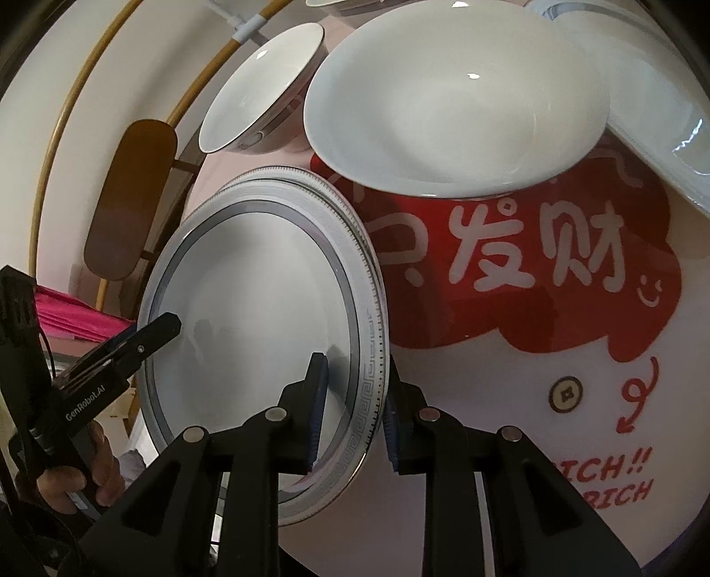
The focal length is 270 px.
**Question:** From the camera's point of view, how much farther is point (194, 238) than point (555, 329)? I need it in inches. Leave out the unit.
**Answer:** 2.8

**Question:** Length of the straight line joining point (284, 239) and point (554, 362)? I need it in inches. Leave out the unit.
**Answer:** 5.7

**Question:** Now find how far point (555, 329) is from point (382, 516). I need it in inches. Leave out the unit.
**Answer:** 5.4

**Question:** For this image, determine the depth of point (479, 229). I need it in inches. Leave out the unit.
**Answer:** 4.6

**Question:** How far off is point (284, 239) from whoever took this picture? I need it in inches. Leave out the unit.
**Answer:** 5.6

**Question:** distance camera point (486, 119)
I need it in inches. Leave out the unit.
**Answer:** 4.6

